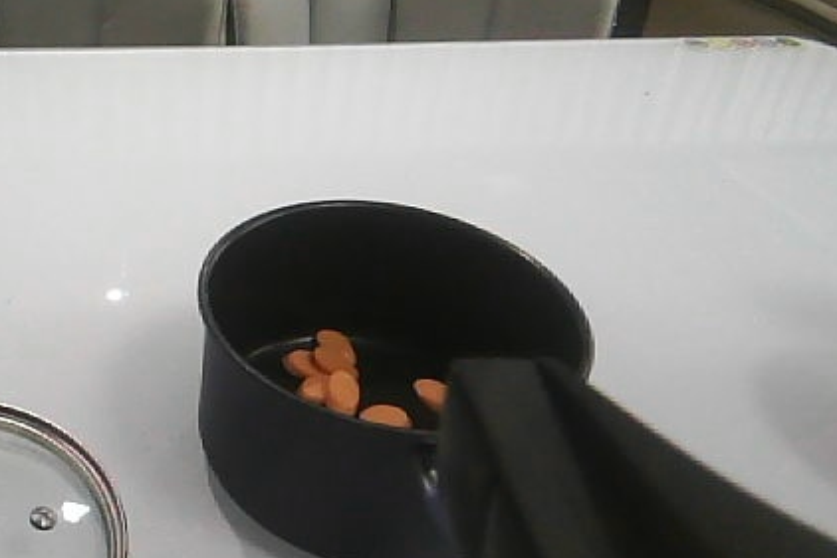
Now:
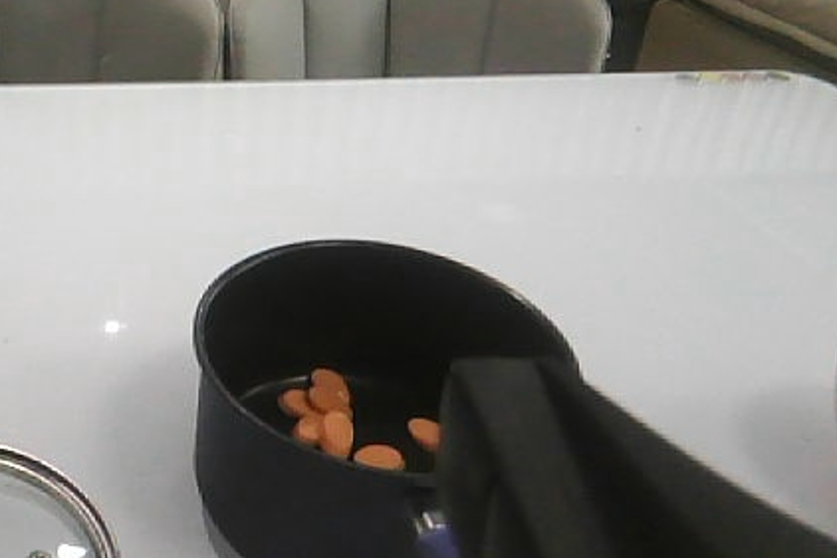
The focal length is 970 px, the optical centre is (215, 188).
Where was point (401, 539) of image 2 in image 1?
[408, 494]
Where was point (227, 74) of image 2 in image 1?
[230, 40]
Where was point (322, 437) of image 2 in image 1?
[327, 397]
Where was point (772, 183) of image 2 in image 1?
[780, 148]
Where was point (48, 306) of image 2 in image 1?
[51, 268]
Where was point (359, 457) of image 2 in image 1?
[366, 415]
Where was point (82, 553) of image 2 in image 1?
[86, 509]
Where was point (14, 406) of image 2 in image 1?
[17, 366]
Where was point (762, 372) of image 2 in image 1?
[769, 335]
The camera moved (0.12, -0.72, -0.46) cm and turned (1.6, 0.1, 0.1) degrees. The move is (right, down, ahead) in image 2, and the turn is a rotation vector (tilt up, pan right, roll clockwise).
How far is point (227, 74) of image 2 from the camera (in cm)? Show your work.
Match in image 1: (230, 40)
Lens distortion: small
Corrected for the turn = (230, 40) rotated by (-1.6, -0.1, -0.1) degrees = (228, 68)
Shift in y = 68 - 74 = -6 px, too small to triangulate
Estimated depth ~ 113.2 cm
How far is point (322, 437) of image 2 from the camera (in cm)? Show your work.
Match in image 1: (327, 397)
Lens distortion: small
Corrected for the turn = (327, 397) rotated by (-1.6, -0.1, -0.1) degrees = (326, 425)
Shift in y = 425 - 437 = -12 px
Pixels from centre = 425 - 188 = 237 px
Depth = (focal length * move down - pixels from centre * move ahead) / shift = (970 * (-0.72) - 237 * (-0.46)) / (-12) = (-698.4 - (-109.02)) / (-12) = -589.38 / (-12) = 49.1 cm
